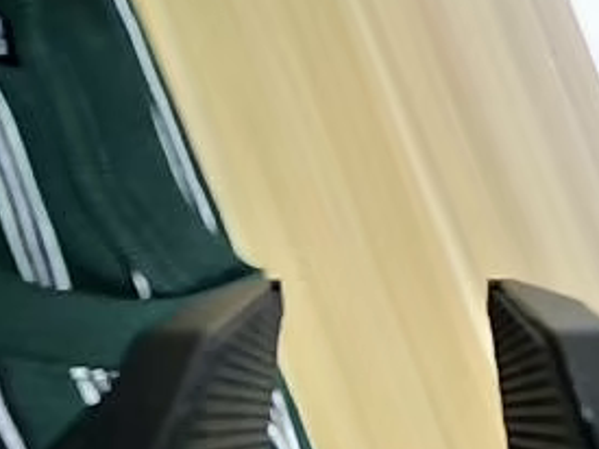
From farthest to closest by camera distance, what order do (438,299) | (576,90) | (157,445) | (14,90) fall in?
1. (576,90)
2. (438,299)
3. (14,90)
4. (157,445)

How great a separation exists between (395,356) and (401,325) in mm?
16

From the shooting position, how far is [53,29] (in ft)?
0.64

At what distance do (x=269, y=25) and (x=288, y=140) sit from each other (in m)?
0.05

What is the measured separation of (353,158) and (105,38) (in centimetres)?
12.6

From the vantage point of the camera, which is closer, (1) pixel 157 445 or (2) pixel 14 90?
(1) pixel 157 445

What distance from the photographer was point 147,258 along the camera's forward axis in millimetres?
195

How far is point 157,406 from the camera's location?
0.07 metres

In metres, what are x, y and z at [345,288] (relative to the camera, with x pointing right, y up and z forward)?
(0.019, -0.026, 0.265)

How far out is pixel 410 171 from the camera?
328mm

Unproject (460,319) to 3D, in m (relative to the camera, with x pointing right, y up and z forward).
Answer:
(0.079, -0.047, 0.319)

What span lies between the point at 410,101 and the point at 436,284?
100 mm

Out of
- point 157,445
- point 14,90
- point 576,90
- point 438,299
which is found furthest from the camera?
point 576,90

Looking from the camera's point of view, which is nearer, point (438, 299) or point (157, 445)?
point (157, 445)

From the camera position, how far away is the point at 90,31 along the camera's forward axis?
0.671 ft

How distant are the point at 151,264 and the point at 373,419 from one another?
11.0 cm

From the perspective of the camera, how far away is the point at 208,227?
21.8 cm

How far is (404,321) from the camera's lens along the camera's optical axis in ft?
0.94

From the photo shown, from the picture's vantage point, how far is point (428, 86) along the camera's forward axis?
0.36m

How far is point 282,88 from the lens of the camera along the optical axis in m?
0.28

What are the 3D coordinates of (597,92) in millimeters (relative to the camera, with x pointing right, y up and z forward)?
(256, 113, 564)

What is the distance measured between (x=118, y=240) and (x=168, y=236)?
18mm
